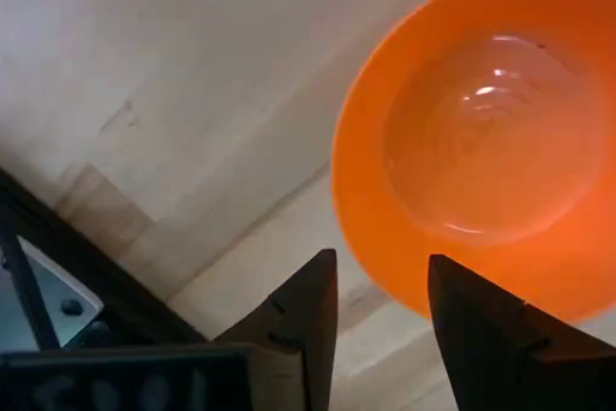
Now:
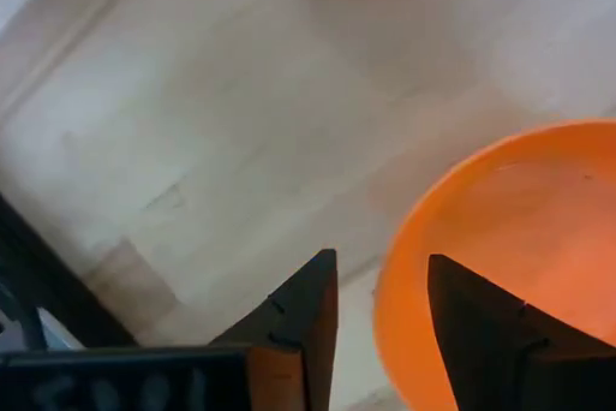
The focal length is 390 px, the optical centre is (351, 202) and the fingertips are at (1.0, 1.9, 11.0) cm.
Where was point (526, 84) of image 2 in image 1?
out of view
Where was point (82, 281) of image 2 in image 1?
[54, 210]
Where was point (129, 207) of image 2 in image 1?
[85, 131]
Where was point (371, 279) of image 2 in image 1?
[326, 184]
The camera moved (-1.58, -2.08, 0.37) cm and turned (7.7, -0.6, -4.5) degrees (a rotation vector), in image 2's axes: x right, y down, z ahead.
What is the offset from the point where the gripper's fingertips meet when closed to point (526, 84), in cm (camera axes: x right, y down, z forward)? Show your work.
Same point in image 1: out of view, so can't triangulate
Depth by eye: about 14.7 cm
Right of the camera = (x - centre x) * depth / focal length = (526 - 351) * 14.7 / 390 = 6.6 cm
Down from the camera = (y - centre y) * depth / focal length = (84 - 202) * 14.7 / 390 = -4.4 cm
From the fingertips = (right, down, depth) - fingertips = (6.6, -4.4, 14.7) - (1.0, 1.9, 11.0) = (5.6, -6.3, 3.7) cm
Would the fingertips close on that exact spot? no
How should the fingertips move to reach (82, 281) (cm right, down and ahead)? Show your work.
Same point in image 1: (54, 210)
Lens distortion: small
Without the rotation = (54, 210) rotated by (-7.7, 0.6, 4.5) degrees = (56, 239)
Disparity in y = 239 - 281 = -42 px
Pixels from centre = 239 - 202 = 37 px
Depth = (focal length * move down - pixels from centre * move ahead) / disparity = (390 * (-2.08) - 37 * 0.37) / (-42) = (-811.2 - 13.69) / (-42) = -824.89 / (-42) = 19.6 cm
Right of the camera: about -13.7 cm
Down from the camera: about 4.0 cm
From the fingertips = (right, down, depth) - fingertips = (-13.7, 4.0, 19.6) - (1.0, 1.9, 11.0) = (-14.7, 2.1, 8.6) cm
Would the fingertips close on that exact spot? no
